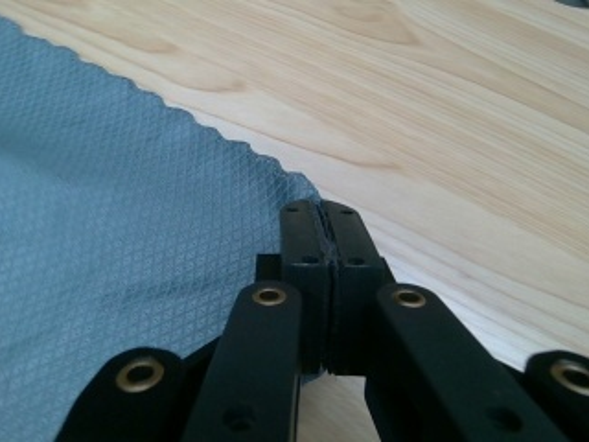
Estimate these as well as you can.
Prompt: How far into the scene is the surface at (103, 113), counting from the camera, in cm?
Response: About 13.1 cm

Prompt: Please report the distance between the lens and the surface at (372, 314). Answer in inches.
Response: About 2.9 in

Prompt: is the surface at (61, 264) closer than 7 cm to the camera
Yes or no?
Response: No

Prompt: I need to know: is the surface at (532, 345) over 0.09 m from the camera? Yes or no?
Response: Yes

